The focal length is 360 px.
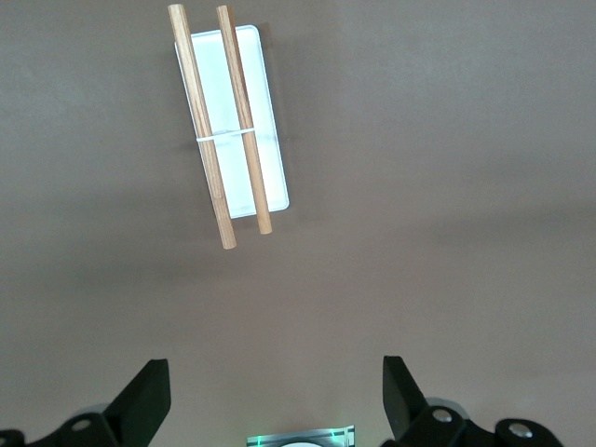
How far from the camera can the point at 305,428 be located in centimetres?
64.1

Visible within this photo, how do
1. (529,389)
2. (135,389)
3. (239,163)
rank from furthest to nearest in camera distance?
1. (529,389)
2. (239,163)
3. (135,389)

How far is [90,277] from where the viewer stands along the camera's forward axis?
1.738 feet

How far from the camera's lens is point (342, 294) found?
0.57m

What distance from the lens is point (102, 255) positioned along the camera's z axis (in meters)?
0.52

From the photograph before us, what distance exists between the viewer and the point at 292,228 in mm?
530

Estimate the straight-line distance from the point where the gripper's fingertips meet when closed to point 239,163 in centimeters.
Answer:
36.4

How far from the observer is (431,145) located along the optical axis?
510 millimetres

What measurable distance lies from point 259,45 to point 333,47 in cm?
9.6

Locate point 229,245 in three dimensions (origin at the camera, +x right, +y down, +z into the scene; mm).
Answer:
(-84, 21, 426)

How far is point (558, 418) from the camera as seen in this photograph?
2.213ft

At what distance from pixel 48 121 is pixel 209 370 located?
0.43 metres

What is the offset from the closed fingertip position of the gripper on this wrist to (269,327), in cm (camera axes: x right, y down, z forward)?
(-4.0, 9.7, 41.2)

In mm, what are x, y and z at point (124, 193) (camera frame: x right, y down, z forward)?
(-245, -48, 499)

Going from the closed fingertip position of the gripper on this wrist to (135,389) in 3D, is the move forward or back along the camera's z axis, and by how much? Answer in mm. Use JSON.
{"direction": "back", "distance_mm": 41}

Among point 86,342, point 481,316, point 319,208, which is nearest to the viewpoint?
point 319,208

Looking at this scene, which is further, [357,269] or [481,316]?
[481,316]

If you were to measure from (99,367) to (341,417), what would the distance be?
0.42 m

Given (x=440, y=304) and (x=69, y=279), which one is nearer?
(x=69, y=279)

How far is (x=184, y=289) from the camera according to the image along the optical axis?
0.55 m

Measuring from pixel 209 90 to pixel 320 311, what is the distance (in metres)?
0.36

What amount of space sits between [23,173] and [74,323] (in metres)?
0.23

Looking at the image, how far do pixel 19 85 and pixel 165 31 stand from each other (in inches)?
7.76

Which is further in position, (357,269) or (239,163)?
(357,269)

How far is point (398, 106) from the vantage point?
0.49 m

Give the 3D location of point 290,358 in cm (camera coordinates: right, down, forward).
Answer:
(-1.8, 21.6, 59.5)

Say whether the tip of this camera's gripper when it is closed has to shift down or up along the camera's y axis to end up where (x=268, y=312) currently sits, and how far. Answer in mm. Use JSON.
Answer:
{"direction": "down", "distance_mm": 71}
